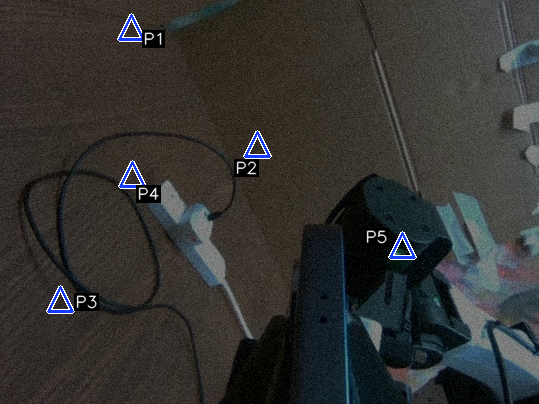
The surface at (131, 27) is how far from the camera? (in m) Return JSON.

{"answer_m": 0.743}

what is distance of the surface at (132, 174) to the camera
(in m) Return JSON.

{"answer_m": 0.590}

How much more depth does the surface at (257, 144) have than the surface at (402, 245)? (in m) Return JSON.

{"answer_m": 0.789}

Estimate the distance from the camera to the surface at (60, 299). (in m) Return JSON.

{"answer_m": 0.400}

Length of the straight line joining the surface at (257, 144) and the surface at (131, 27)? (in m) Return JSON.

{"answer_m": 0.395}

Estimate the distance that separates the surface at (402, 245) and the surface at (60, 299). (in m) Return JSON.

{"answer_m": 0.340}

